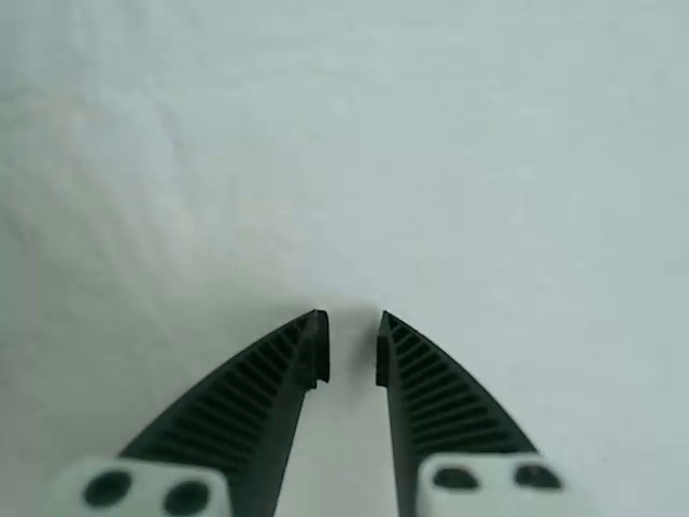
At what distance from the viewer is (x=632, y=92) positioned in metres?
0.131

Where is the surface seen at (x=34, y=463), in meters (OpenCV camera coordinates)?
(-0.081, 0.052, 0.122)

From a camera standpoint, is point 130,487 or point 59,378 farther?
point 59,378

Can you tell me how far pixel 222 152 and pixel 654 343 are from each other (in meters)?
0.129

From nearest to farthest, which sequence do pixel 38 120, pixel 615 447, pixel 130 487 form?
pixel 130 487 < pixel 38 120 < pixel 615 447

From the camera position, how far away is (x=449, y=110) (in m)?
0.126

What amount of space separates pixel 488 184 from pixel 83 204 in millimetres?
102

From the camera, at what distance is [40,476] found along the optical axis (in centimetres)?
12.3

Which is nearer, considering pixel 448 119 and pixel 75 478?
pixel 75 478

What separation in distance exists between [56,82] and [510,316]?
12.9cm

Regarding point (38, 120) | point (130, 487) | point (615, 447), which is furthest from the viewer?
point (615, 447)

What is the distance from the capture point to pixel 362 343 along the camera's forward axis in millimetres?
129

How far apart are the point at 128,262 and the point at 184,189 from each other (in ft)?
0.075

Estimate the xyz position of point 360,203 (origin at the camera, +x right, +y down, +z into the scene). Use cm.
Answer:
(0.1, -1.5, 12.6)

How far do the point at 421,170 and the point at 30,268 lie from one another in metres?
0.100

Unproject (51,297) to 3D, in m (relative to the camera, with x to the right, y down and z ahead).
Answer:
(-0.075, 0.010, 0.120)

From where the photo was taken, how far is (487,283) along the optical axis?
0.430 ft

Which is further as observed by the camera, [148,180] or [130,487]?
[148,180]

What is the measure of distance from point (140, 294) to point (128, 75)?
53 mm

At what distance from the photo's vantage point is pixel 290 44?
0.121m

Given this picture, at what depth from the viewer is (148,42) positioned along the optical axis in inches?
4.62

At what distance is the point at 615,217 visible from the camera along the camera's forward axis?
13.3 centimetres

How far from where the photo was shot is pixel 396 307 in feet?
0.424
